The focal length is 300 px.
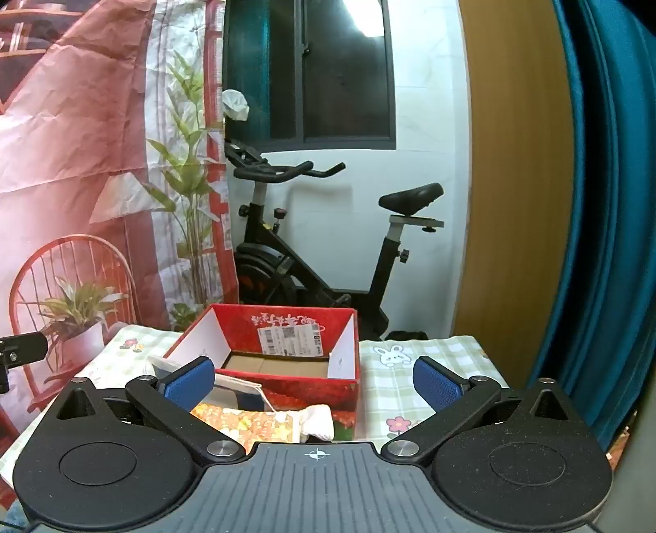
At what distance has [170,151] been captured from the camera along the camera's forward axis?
872 mm

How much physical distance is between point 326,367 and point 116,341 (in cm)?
58.8

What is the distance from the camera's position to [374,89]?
4.356 ft

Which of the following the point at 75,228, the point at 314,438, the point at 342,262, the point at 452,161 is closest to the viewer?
the point at 314,438

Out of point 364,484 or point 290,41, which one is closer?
point 364,484

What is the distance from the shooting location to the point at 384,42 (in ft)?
3.946

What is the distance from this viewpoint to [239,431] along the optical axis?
33.7 centimetres

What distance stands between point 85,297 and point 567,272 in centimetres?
130.6

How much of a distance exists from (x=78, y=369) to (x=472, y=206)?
1.160 m

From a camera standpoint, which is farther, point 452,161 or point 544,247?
point 452,161

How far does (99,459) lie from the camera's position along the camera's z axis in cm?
4.3

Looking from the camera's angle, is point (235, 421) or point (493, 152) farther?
point (493, 152)

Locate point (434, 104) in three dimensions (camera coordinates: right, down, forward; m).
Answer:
(0.563, -0.850, 1.162)

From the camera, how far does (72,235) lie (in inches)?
23.61

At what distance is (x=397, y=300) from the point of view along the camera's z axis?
1.507 meters

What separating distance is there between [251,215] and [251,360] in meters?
0.834

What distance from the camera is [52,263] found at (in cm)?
55.2

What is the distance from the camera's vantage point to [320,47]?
4.362 ft

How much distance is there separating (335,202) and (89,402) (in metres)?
1.474

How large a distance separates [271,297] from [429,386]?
4.343 feet

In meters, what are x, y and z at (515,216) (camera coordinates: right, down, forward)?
(0.531, -0.188, 0.667)

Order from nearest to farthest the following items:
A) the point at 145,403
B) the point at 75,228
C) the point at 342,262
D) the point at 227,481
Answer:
the point at 227,481
the point at 145,403
the point at 75,228
the point at 342,262

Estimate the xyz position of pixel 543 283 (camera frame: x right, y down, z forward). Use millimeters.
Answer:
(640, -11, 681)
